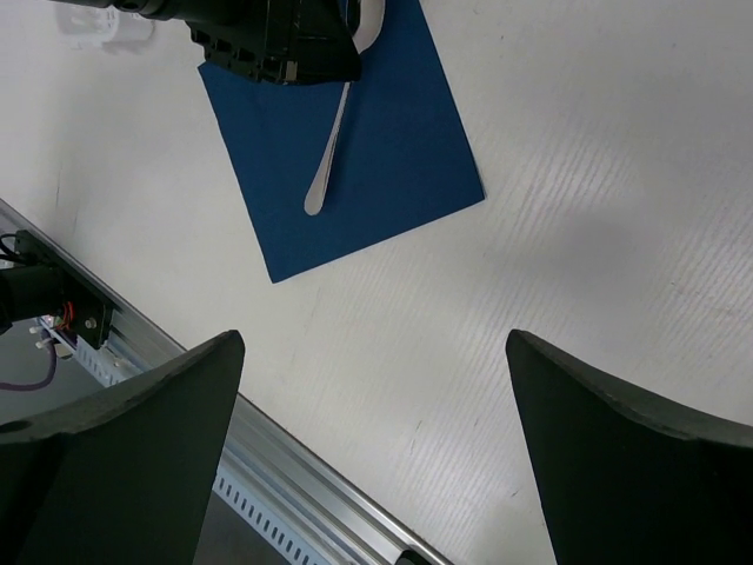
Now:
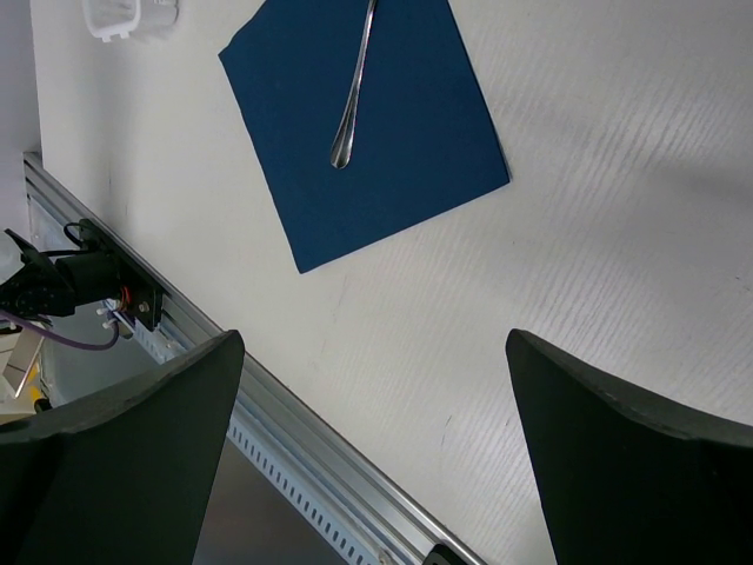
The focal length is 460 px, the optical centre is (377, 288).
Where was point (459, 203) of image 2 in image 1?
[435, 218]
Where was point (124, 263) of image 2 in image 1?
[70, 276]
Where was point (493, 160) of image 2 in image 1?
[467, 180]
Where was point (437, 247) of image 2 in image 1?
[412, 259]
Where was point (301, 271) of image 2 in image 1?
[274, 281]
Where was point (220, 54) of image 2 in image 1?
[200, 67]
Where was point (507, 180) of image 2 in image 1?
[482, 197]
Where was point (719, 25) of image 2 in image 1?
[653, 79]
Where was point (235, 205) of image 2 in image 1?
[205, 217]
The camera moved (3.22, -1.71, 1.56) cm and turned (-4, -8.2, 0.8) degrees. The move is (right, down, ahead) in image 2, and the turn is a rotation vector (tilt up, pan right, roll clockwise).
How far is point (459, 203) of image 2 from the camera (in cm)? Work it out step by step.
Same point in image 1: (435, 218)
Lens distortion: small
Corrected for the turn = (435, 218) rotated by (4, 8.2, -0.8) degrees = (504, 181)
Shift in x = 504 - 459 = 45 px
Pixels from centre = 504 - 377 = 127 px
Depth = (focal length × move right - pixels from centre × move ahead) / shift = (460 × 3.22 - 127 × 1.56) / 45 = (1481.2 - 198.12) / 45 = 1283.08 / 45 = 28.5 cm
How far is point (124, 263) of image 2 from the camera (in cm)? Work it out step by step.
Same point in image 1: (70, 276)
Lens distortion: small
Corrected for the turn = (70, 276) rotated by (4, 8.2, -0.8) degrees = (156, 249)
Shift in x = 156 - 124 = 32 px
Pixels from centre = 156 - 377 = -221 px
Depth = (focal length × move right - pixels from centre × move ahead) / shift = (460 × 3.22 - (-221) × 1.56) / 32 = (1481.2 - (-344.76)) / 32 = 1825.96 / 32 = 57.1 cm
